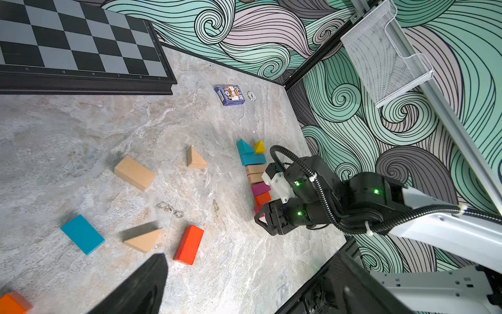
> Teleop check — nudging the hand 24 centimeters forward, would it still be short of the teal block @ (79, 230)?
No
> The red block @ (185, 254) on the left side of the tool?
Yes
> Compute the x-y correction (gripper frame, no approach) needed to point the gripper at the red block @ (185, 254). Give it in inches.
4.3 inches to the left, 7.6 inches down
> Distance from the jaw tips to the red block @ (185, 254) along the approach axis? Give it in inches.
Around 5.8 inches
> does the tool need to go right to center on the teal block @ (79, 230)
No
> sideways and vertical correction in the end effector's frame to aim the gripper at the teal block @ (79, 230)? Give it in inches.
9.4 inches to the left, 4.2 inches down
